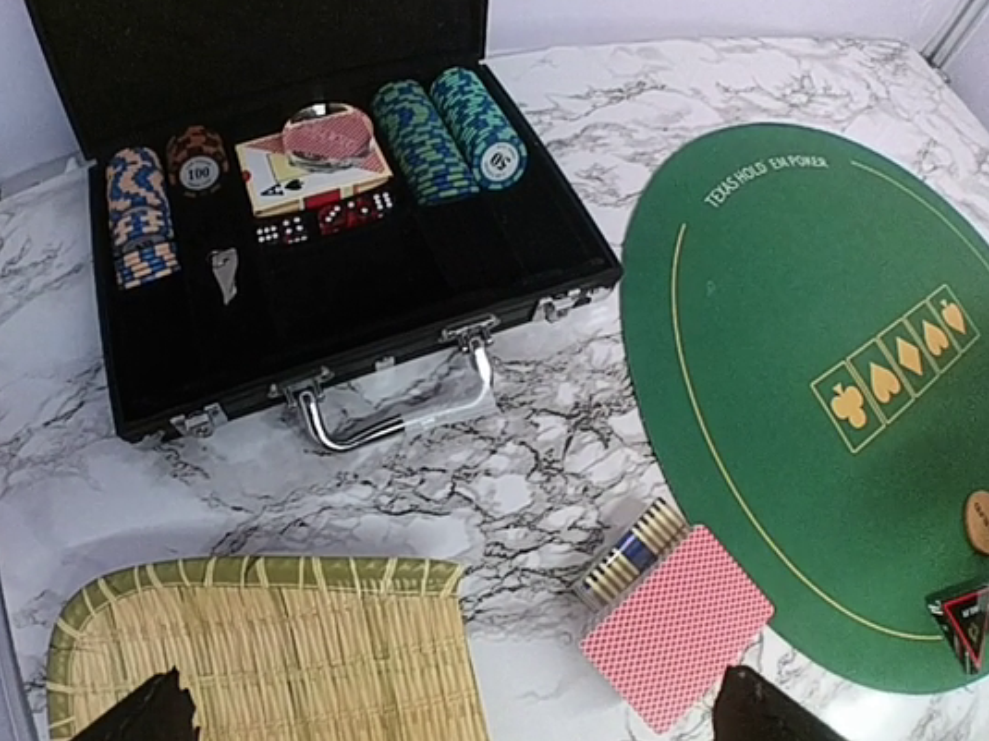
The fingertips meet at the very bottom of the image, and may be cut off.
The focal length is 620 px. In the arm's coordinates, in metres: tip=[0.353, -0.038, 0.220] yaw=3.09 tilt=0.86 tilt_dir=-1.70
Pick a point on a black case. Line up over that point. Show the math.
Black case: pixel (222, 32)
Going straight down, the gripper lands at: (416, 677)
Error right in the image ≈ -0.128 m
Error up in the image ≈ 0.349 m
Image right, in the arm's axes = (cos(yaw), sin(yaw)) = (cos(3.09), sin(3.09)) = (-0.999, 0.052)
Image up, in the arm's axes = (-sin(yaw), cos(yaw)) = (-0.052, -0.999)
Move = error right × image right + error up × image up = -0.128 × (-0.999, 0.052) + 0.349 × (-0.052, -0.999) = (0.110, -0.355) m
Goal = tip + move = (0.353, -0.038) + (0.110, -0.355) = (0.463, -0.393) m
Length of the move = √(0.110² + (-0.355)²) = 0.372 m
Lined up to begin with (within 0.02 m)? 0.372 ≥ 0.02, so no
